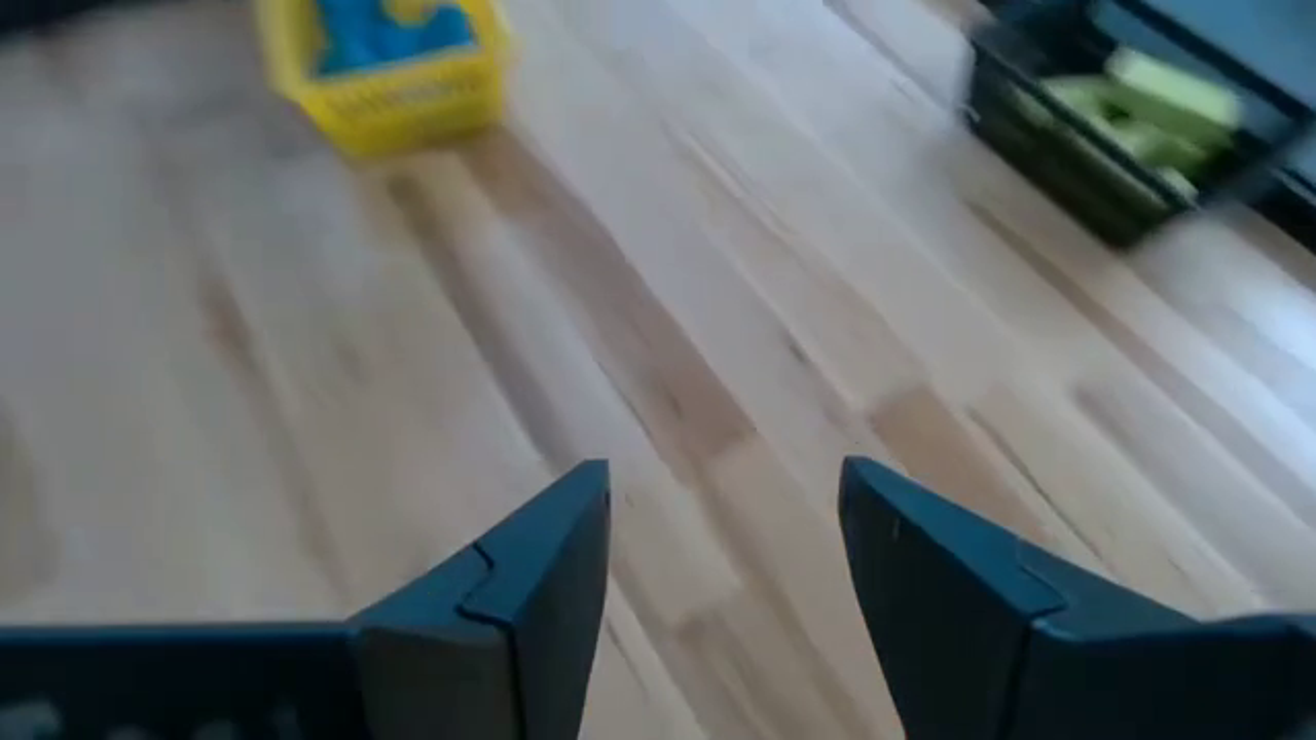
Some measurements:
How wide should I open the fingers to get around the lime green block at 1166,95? I'd say 3.2 centimeters.
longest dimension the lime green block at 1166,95 6.9 centimeters or so.
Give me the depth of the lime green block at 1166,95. Roughly 35.0 centimeters from the viewpoint.
